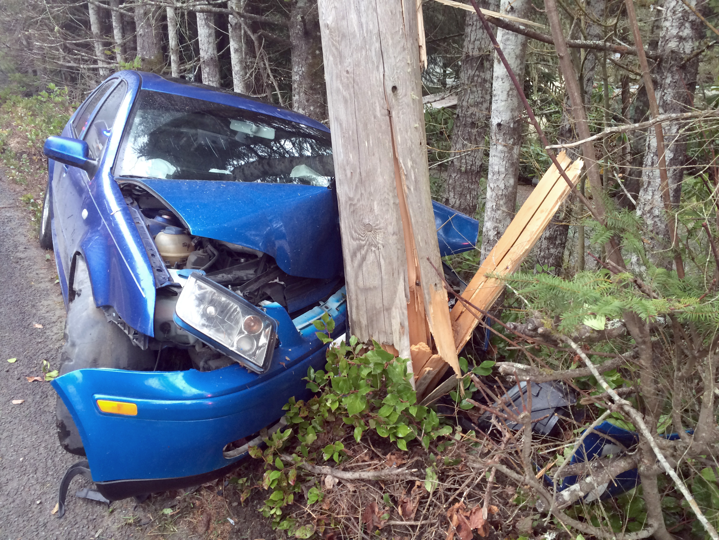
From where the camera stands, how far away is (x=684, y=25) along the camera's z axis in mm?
2572

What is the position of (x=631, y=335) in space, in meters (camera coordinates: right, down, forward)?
(1.00, 0.24, 1.71)

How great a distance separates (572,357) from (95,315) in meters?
2.54

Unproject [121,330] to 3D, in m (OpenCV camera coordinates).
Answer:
(-1.21, 0.30, 2.34)

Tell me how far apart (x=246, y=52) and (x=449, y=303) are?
23.7 ft

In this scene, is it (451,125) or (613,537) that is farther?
(451,125)

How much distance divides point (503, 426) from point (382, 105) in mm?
1601

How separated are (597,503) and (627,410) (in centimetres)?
65

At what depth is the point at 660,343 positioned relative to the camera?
1774 mm

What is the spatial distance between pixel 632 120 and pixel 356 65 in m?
3.27

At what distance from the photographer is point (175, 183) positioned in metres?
2.64

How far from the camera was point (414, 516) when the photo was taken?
208 cm

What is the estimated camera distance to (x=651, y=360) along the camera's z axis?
5.41ft

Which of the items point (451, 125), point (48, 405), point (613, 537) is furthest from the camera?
point (451, 125)

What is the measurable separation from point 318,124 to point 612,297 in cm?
317

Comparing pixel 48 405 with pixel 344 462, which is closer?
pixel 344 462

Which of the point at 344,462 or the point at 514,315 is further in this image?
the point at 514,315

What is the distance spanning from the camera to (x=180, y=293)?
2.12 meters

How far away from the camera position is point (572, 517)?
1.96 meters

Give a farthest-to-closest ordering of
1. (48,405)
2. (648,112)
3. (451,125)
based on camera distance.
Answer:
1. (451,125)
2. (648,112)
3. (48,405)

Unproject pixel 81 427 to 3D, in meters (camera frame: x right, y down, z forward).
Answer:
(-1.20, 0.68, 2.00)

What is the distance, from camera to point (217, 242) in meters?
2.63

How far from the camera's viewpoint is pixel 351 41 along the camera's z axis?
2.29 meters
